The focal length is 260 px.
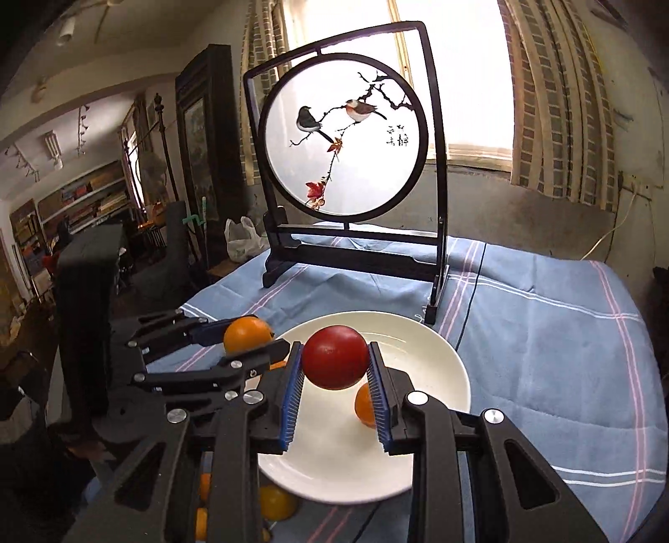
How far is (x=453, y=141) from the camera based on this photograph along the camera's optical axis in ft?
2.807

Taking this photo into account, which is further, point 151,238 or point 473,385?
point 151,238

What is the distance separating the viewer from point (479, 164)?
0.800m

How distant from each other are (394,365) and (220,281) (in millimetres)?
445

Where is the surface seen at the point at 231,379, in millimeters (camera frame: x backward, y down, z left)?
(-125, 52, 57)

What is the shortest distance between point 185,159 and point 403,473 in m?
2.083

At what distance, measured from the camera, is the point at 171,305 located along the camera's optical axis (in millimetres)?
1637

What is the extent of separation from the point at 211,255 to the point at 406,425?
1.932m

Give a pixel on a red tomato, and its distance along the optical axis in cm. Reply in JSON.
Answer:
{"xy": [335, 357], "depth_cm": 10.9}

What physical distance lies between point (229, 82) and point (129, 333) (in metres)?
1.698

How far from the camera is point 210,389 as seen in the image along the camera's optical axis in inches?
4.68

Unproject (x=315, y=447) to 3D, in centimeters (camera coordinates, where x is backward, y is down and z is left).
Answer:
(-22.4, 16.6, 2.1)

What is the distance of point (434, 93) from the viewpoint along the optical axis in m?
0.253

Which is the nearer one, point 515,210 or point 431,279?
point 431,279

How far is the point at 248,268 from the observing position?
0.594m

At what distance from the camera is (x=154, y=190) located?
1967mm

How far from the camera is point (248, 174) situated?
110.9 cm

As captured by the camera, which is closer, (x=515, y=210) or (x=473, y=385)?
(x=473, y=385)
